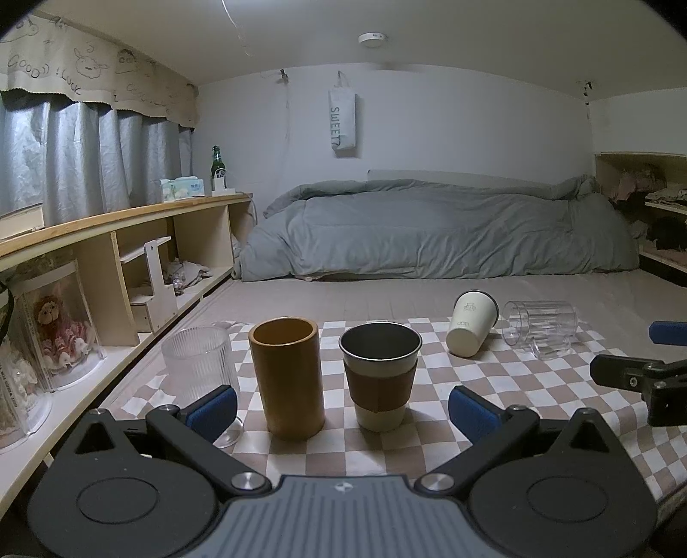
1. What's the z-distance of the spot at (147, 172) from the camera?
I'd estimate 104.1 cm.
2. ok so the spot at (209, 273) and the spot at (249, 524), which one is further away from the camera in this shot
The spot at (209, 273) is further.
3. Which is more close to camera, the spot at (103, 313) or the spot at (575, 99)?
Pretty sure it's the spot at (103, 313).
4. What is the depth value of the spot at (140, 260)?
About 68.3 cm.
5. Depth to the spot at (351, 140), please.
It's 128.6 cm away.
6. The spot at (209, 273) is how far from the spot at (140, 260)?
The distance is about 38.9 cm.
